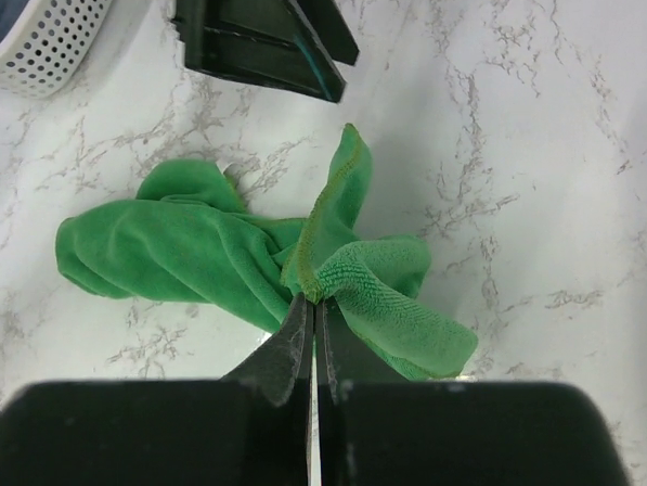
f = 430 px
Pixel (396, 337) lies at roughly 17.9 centimetres from the camera.
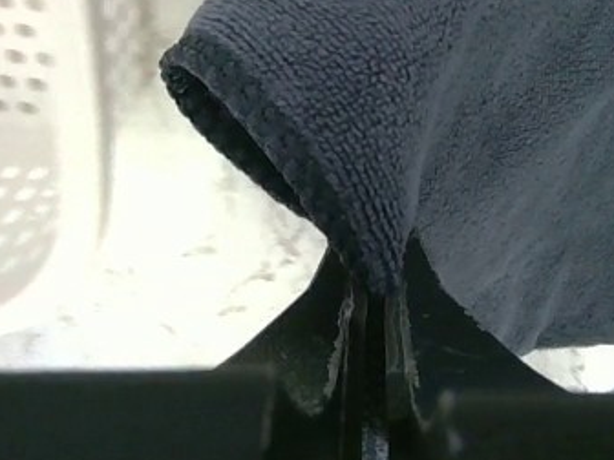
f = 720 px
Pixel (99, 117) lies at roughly 18.2 centimetres from the camera.
